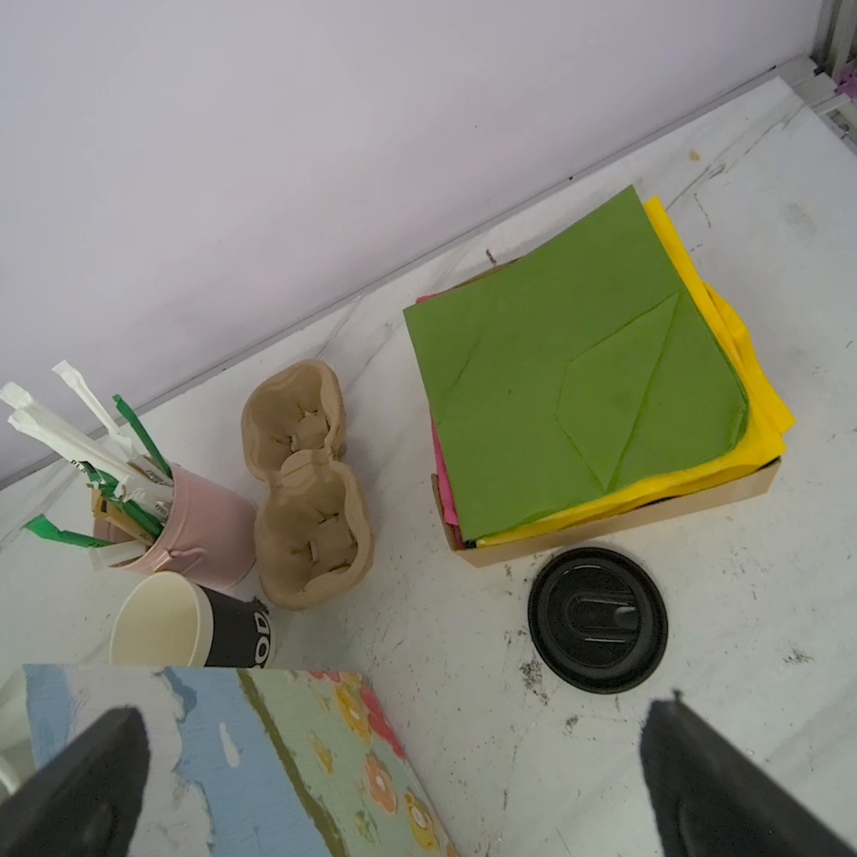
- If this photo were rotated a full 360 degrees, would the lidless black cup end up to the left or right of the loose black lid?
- left
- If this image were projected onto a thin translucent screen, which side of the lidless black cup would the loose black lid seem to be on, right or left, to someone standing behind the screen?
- left
